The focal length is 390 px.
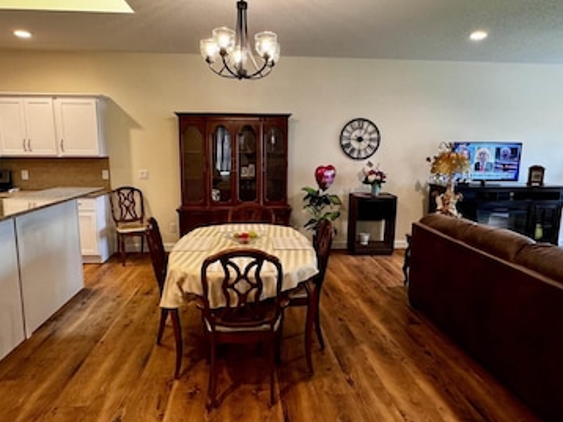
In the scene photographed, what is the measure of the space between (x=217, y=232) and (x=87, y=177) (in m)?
2.84

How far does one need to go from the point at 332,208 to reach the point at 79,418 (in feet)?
13.3

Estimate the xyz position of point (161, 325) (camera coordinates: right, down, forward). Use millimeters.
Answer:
(-870, 823, 2786)

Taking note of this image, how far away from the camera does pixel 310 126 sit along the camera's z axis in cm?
534

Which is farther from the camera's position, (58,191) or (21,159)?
(21,159)

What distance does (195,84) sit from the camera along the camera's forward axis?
5.07 metres

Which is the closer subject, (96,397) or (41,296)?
(96,397)

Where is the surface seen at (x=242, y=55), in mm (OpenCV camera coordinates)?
(-284, -1115, 2841)

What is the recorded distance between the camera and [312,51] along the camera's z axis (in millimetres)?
4909

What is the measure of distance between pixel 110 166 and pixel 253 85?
84.8 inches

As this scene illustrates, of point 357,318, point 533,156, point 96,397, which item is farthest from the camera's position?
point 533,156

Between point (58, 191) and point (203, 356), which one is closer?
point (203, 356)

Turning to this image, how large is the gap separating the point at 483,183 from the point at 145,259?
4.69m

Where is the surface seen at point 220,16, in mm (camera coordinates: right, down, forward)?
(-563, -1778, 3613)

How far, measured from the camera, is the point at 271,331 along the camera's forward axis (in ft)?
7.19

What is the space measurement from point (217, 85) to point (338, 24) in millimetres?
1874

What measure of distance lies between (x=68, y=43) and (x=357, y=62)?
3.56 meters

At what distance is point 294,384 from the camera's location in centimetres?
237

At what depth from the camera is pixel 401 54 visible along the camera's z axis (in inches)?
200

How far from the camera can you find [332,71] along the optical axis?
528 cm

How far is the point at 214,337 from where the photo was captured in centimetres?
216

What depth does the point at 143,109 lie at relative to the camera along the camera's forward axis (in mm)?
5050

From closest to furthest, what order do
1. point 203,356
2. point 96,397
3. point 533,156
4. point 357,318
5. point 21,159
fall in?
point 96,397 → point 203,356 → point 357,318 → point 21,159 → point 533,156
